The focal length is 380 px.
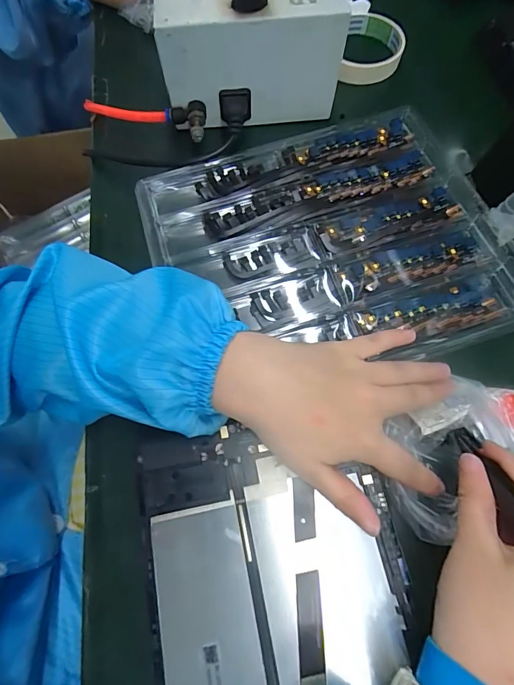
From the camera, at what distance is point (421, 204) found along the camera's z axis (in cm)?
32.3

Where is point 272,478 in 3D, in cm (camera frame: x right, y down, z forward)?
(0.9, 8.4, 26.0)

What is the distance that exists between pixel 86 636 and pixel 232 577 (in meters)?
0.103

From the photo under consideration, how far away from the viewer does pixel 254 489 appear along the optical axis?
25.9cm

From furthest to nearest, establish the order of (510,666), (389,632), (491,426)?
(491,426), (389,632), (510,666)

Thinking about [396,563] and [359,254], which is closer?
[396,563]

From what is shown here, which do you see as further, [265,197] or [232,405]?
[265,197]

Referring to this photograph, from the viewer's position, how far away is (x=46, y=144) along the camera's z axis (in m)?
0.584

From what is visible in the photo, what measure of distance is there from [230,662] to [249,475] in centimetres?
9.5

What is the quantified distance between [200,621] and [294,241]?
0.264m

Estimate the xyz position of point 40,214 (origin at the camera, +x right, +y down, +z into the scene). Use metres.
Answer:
(-0.421, -0.251, 0.698)

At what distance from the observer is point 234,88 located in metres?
0.325

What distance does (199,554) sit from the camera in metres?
0.249

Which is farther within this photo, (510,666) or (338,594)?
(338,594)

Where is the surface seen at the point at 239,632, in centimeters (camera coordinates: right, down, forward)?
(-1.1, 16.1, 24.0)

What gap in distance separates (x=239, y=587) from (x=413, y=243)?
274 mm

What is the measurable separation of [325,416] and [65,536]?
30.3 centimetres

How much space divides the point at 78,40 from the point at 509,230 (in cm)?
60.7

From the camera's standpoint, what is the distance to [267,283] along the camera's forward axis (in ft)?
1.020

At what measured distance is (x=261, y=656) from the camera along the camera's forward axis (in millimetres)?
238

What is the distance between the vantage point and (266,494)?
0.844ft

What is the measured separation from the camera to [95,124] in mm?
377

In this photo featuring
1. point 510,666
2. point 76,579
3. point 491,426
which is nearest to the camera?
point 510,666
